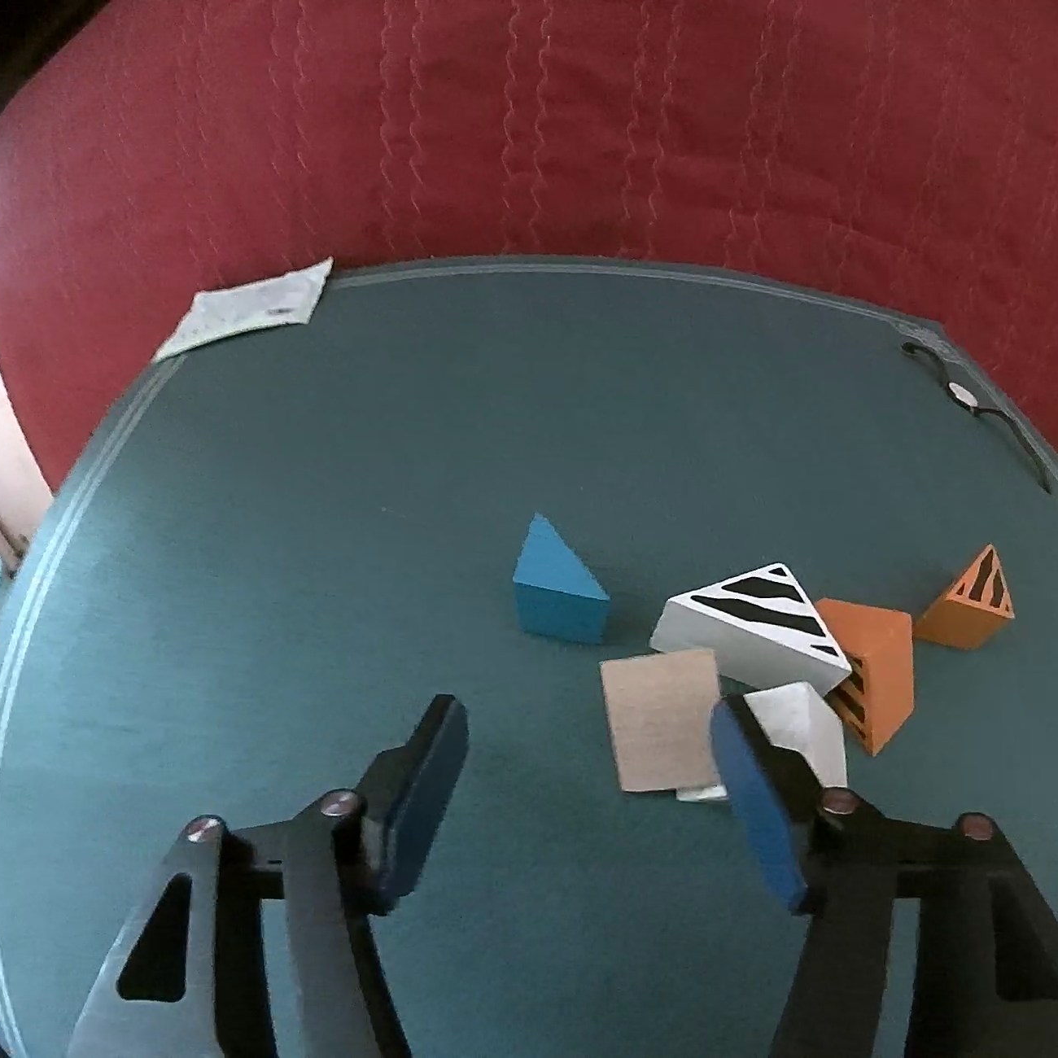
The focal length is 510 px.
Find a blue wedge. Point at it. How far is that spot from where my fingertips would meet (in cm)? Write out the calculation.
Where the fingertips would meet: at (590, 704), depth ≈ 13.1 cm
Blue wedge: at (558, 591), depth ≈ 13.5 cm
Ahead = object depth - fingertip depth = 13.5 - 13.1 = 0.4 cm
Right of the fingertips ≈ -0.8 cm
Down from the fingertips ≈ -3.0 cm
Total distance = √(ahead² + right² + down²) = √(0.4² + (-0.8)² + (-3.0)²) = 3.1 cm
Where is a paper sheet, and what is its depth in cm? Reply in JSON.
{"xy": [249, 314], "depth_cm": 27.6}
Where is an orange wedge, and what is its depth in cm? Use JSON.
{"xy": [876, 668], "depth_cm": 13.4}
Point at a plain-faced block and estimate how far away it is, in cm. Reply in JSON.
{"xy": [660, 721], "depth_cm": 12.4}
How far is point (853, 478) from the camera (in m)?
0.227
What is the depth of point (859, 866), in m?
0.058
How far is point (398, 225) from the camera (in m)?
0.317
